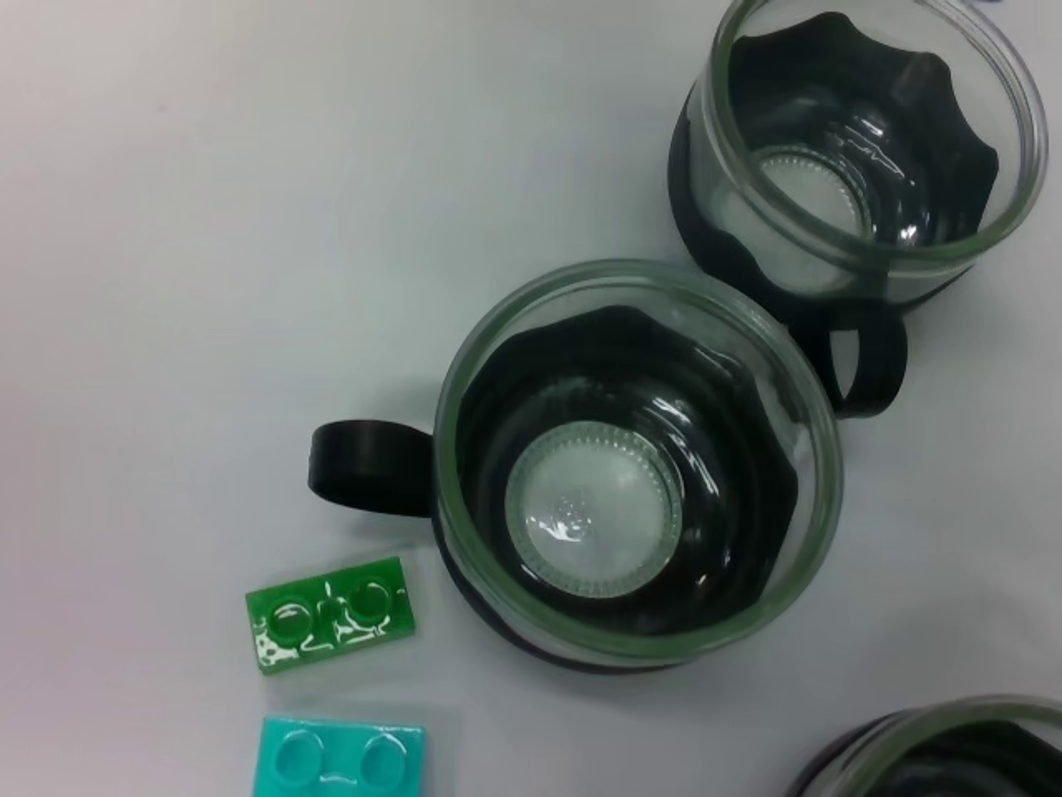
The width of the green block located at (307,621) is 1.6 centimetres.
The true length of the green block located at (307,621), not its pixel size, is 3.1 centimetres.
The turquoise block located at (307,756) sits 19.3 centimetres from the camera.
